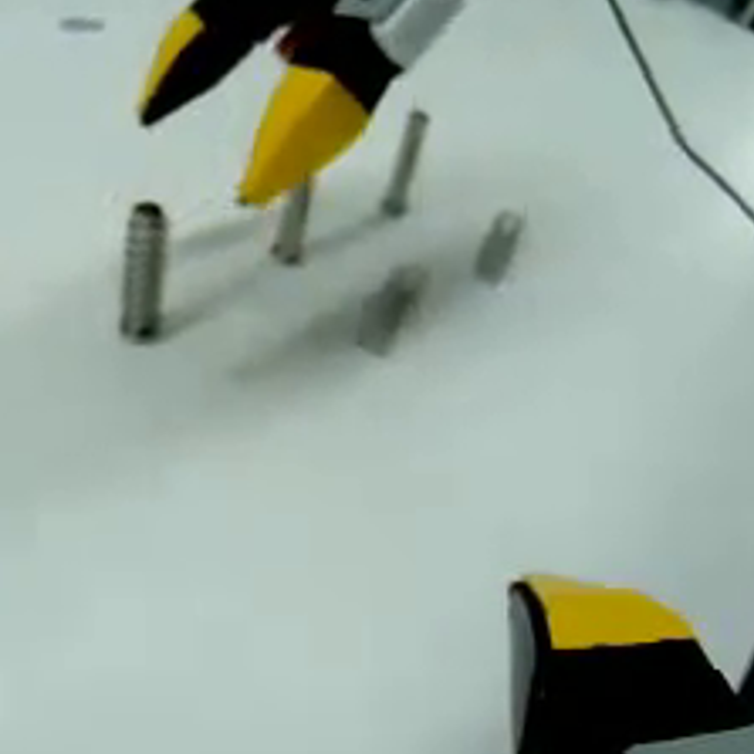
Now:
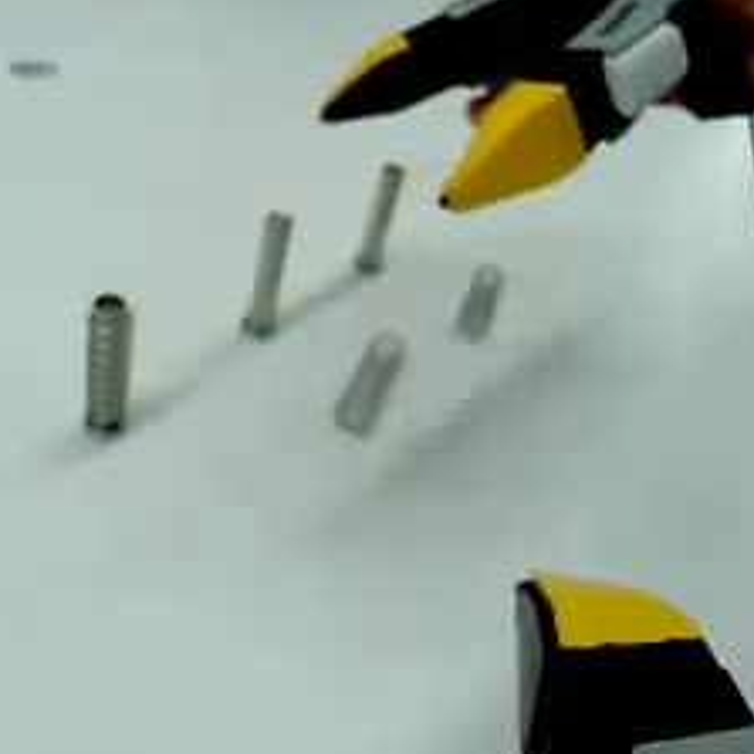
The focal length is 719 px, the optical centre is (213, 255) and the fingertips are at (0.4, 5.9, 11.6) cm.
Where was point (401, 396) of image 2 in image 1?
[419, 322]
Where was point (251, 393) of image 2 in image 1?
[279, 312]
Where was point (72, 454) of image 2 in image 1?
[107, 355]
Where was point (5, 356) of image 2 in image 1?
[47, 270]
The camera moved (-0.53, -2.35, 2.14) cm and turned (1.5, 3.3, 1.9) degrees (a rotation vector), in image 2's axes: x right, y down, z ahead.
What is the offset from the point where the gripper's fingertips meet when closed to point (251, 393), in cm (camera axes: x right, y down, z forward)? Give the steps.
In image 1: (279, 312)
Lens distortion: small
Without the rotation = (279, 312) rotated by (-1.5, -3.3, -1.9) degrees = (240, 329)
Parallax in y = 329 - 393 = -64 px
Pixels from centre = 329 - 255 = 74 px
Depth = (focal length * move down - pixels from centre * move ahead) / parallax = (719 * (-2.35) - 74 * 2.14) / (-64) = (-1689.65 - 158.36) / (-64) = -1848.01 / (-64) = 28.9 cm
Right of the camera = (x - centre x) * depth / focal length = (251 - 213) * 28.9 / 719 = 1.5 cm
Down from the camera = (y - centre y) * depth / focal length = (393 - 255) * 28.9 / 719 = 5.5 cm
From the fingertips = (right, down, depth) - fingertips = (1.5, 5.5, 28.9) - (0.4, 5.9, 11.6) = (1.1, -0.4, 17.3) cm
Between the fingers? no
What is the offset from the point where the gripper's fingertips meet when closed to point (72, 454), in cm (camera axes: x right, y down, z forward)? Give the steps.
In image 1: (107, 355)
Lens distortion: too large to triangulate
Depth: about 24.5 cm
Right of the camera: about -5.0 cm
Down from the camera: about 7.1 cm
From the fingertips = (right, down, depth) - fingertips = (-5.0, 7.1, 24.5) - (0.4, 5.9, 11.6) = (-5.4, 1.2, 12.9) cm
Between the fingers? no
